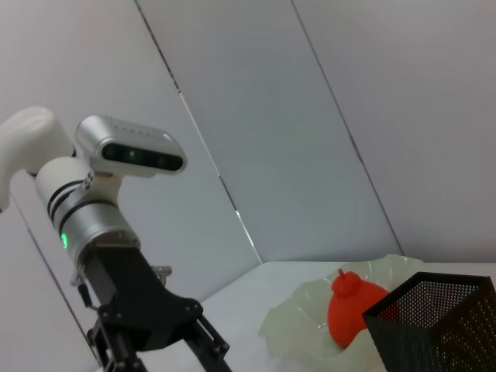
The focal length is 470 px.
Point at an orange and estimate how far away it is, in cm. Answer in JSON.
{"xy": [352, 310], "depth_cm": 53.5}
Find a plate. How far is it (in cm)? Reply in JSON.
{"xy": [294, 326], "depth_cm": 60.5}
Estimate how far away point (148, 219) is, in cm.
97.5
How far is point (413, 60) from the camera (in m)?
0.603
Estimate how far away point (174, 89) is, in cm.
103.5
